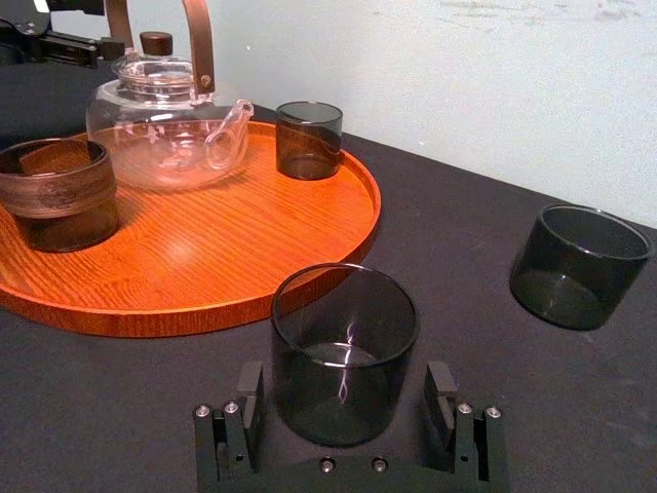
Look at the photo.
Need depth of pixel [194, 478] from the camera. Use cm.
It's 17.0 centimeters away.
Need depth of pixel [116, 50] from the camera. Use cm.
It's 35.8 centimeters away.
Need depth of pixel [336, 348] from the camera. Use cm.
It's 23.1 centimeters away.
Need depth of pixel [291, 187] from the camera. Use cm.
It's 39.1 centimeters away.
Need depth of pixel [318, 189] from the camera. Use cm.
It's 39.1 centimeters away.
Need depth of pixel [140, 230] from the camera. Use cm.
It's 31.2 centimeters away.
